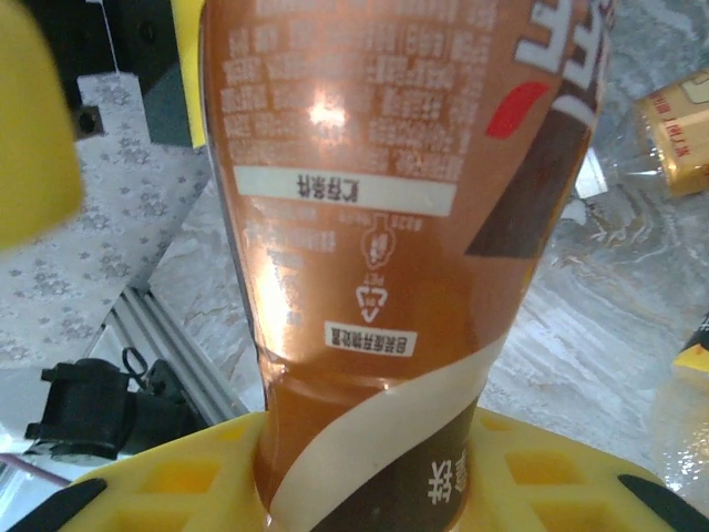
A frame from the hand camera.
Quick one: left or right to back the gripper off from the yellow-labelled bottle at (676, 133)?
left
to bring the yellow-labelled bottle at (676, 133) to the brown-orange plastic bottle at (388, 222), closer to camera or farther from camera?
closer
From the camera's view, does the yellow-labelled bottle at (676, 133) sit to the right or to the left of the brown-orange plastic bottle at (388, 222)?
right
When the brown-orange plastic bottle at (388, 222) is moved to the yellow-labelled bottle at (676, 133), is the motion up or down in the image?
up
